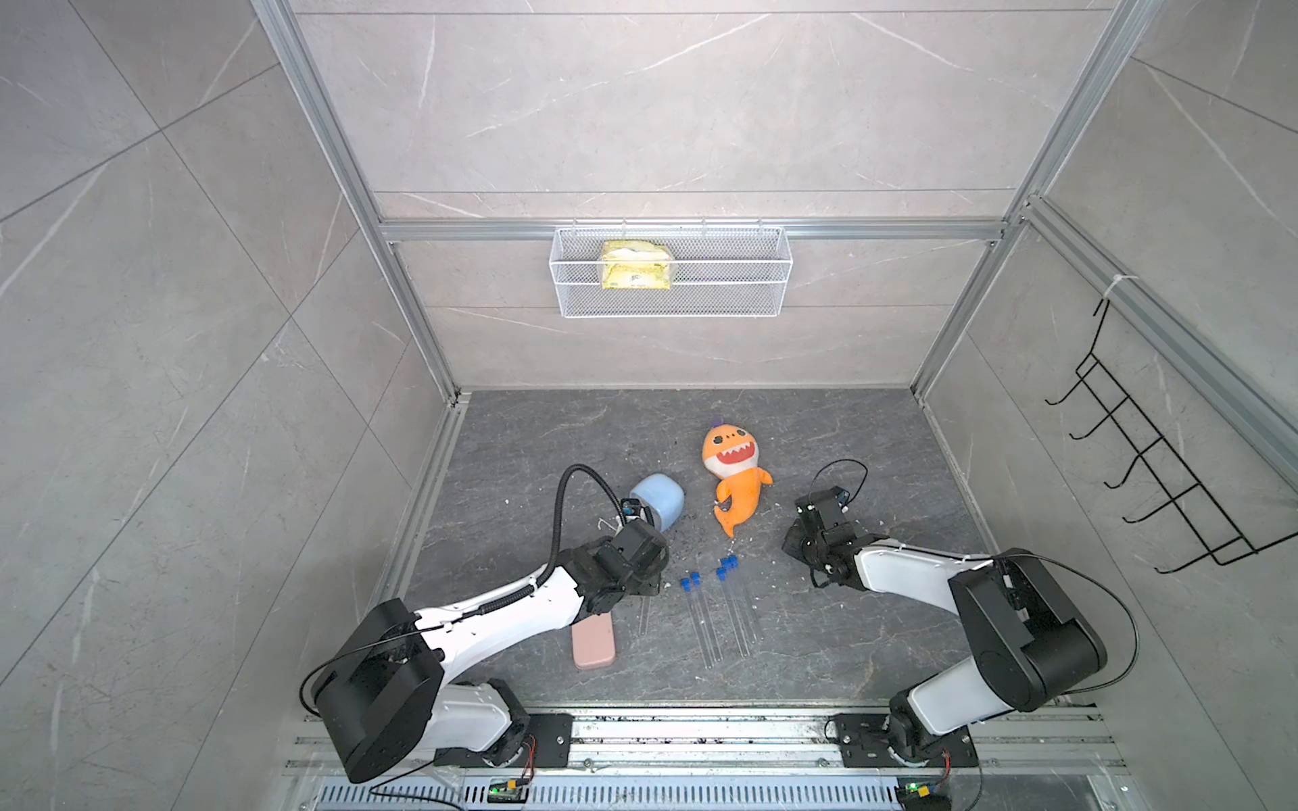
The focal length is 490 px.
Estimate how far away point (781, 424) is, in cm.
116.5
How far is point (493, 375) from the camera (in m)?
1.25
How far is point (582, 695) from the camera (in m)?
0.80
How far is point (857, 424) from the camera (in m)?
1.17
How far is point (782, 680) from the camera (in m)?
0.81
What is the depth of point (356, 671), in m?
0.43
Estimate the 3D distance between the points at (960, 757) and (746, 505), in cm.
50.3
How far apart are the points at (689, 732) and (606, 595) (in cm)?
34.0
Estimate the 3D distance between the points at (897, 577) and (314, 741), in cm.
90.1
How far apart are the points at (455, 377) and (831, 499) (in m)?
0.95
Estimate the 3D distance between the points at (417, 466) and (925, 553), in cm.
105.8
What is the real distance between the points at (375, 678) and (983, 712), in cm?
62.9
